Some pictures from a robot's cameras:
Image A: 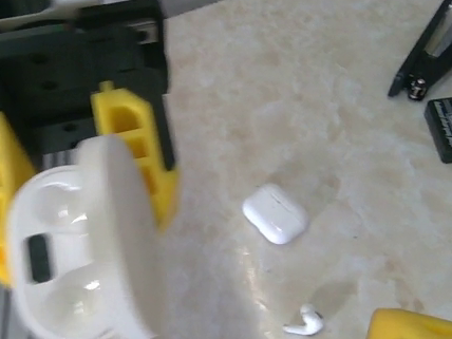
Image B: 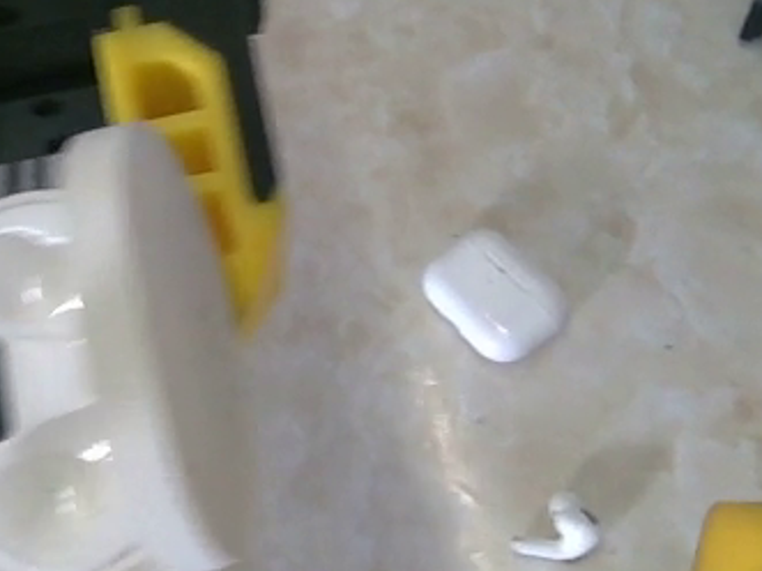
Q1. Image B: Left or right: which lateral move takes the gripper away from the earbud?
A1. left

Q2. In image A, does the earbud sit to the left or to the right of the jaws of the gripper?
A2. right

